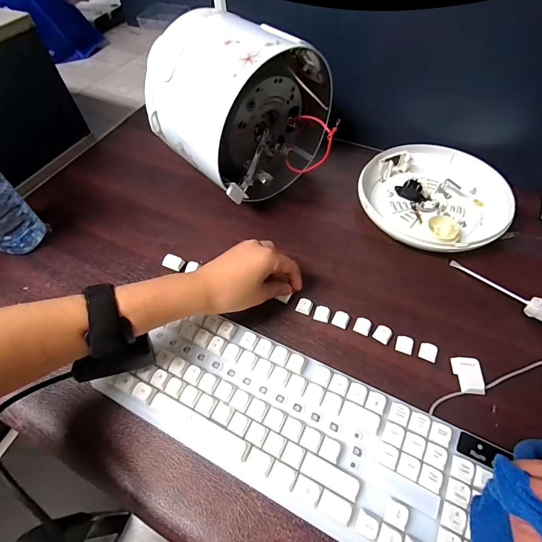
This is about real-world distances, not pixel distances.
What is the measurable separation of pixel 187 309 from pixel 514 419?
0.34 metres

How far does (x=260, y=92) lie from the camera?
41.6 centimetres

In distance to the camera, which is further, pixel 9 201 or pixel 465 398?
pixel 9 201

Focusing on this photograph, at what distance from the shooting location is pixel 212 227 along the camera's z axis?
495mm

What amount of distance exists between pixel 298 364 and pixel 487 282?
0.27 metres

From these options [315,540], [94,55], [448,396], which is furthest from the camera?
[94,55]

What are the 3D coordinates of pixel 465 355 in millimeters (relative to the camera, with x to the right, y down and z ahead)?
(211, 92, 363)

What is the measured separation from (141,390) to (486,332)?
0.38m

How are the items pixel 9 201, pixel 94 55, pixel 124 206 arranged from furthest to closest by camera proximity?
pixel 94 55
pixel 124 206
pixel 9 201

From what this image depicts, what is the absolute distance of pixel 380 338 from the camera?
0.38m

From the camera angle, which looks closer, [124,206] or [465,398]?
[465,398]

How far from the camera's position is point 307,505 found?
284mm

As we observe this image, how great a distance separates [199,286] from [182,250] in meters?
0.17

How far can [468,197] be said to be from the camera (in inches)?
19.88

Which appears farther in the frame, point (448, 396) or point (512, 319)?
point (512, 319)

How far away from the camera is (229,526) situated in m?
0.29

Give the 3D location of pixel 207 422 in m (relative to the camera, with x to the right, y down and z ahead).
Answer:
(-0.061, 0.145, 0.322)

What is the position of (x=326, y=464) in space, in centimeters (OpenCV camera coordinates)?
(4.9, 17.2, 30.0)

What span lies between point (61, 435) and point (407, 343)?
0.38 meters

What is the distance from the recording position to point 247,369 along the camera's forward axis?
35.2 centimetres

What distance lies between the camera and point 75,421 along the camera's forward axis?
346 mm

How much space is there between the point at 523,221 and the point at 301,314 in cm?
35.8

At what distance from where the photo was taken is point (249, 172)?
0.46 m
